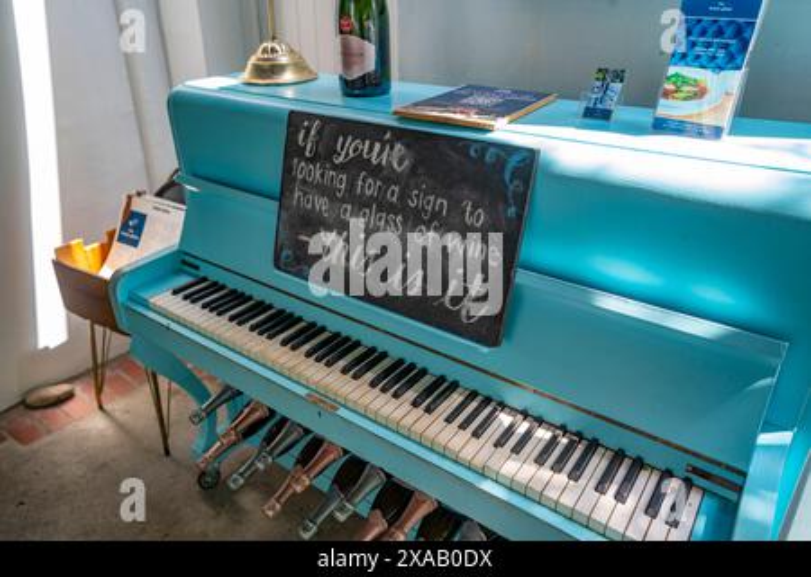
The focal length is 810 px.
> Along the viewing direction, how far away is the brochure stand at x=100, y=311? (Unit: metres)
1.88
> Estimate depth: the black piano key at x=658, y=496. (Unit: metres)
1.13
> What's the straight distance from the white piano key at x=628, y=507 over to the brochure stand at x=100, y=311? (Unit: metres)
1.30
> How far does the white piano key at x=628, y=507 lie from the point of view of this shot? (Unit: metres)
1.12
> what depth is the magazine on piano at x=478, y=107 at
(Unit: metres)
1.36
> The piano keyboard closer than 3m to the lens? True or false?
True
